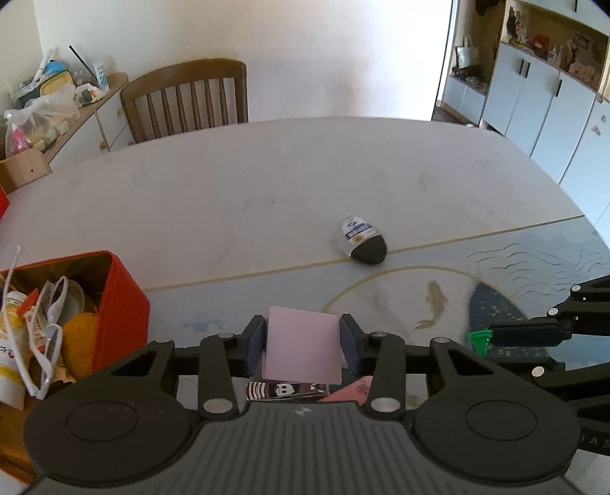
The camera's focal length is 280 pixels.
how far away is the nail clipper seen at (286, 391) from the camera in this shot
Give it in m. Reply in plain English.
The depth is 0.174m.

Looking from the camera, how much further away is the wooden chair seen at (195, 72) than the table seen at (229, 198)? Give it in m. Reply in plain English.
Depth difference is 0.464m.

Is the surface at (318, 222) more than 0.13m from where the picture was taken? Write 1 for yes and 0 for no.
1

